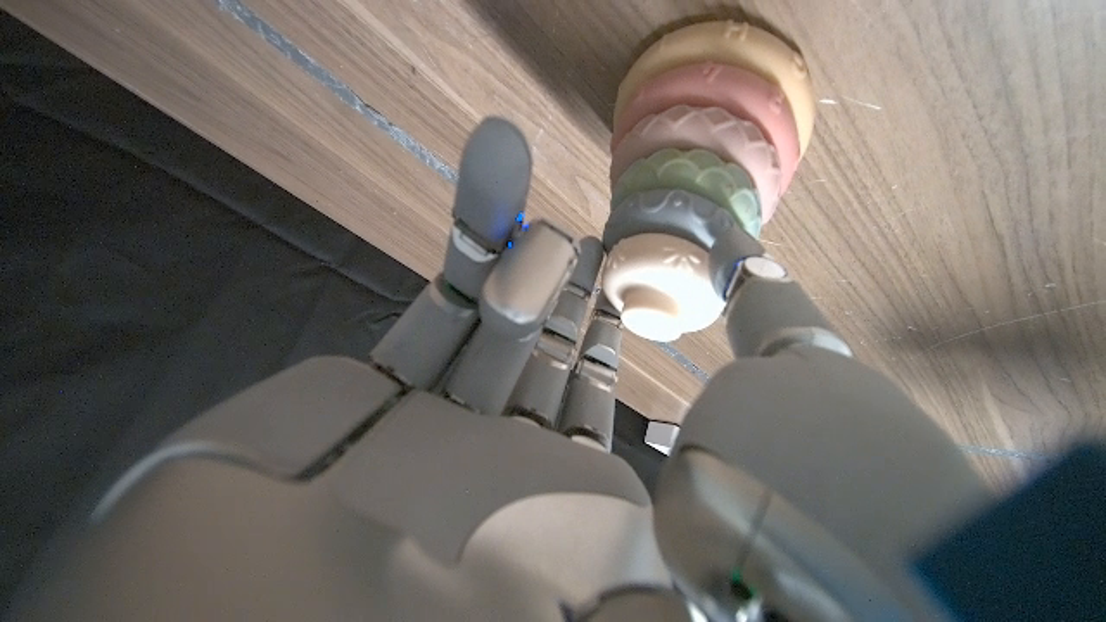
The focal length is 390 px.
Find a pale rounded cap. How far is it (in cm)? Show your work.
Position in the image: (659, 287)
Edge pixels: (642, 235), (677, 337)
Size in pixels = sqrt((677 - 642)^2 + (337 - 235)^2) = 108 px
True size: about 3.8 cm
Distance from the camera = focal length * true size / size in pixels = 390 * 3.8 / 108 = 13.7 cm
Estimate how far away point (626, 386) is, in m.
0.645
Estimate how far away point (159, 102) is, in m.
0.382
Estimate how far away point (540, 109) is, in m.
0.226
